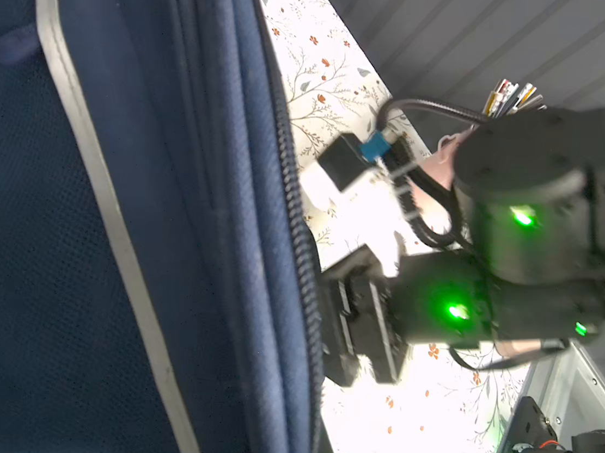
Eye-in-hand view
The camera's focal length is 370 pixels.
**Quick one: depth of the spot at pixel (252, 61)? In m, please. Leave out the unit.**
0.071

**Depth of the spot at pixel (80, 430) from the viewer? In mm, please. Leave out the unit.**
108

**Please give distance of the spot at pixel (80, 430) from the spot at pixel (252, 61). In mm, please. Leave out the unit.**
111

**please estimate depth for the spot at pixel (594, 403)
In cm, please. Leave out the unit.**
62.8

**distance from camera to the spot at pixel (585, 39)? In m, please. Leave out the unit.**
0.503

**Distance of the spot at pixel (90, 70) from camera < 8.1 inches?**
Yep.

